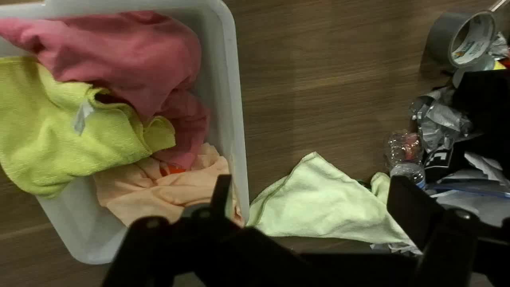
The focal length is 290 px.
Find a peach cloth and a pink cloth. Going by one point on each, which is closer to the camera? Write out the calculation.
Peach cloth: pixel (167, 191), depth: about 42.4 cm
Pink cloth: pixel (127, 56), depth: about 30.3 cm
Depths: 30.3 < 42.4
Closer to the camera: pink cloth
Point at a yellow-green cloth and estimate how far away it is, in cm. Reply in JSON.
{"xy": [60, 127], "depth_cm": 34.3}
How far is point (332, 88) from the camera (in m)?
0.508
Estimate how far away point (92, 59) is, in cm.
28.5
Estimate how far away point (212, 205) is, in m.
0.125
